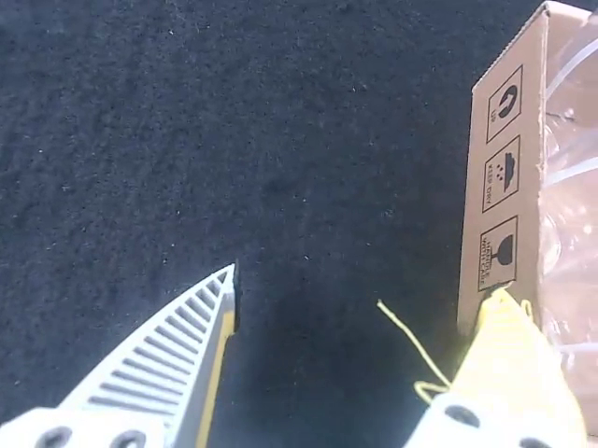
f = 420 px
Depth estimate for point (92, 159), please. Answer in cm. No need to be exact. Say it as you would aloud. sixteen centimetres
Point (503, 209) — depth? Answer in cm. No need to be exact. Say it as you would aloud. fourteen centimetres
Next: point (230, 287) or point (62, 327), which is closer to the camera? point (230, 287)
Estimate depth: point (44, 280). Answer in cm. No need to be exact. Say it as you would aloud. fifteen centimetres
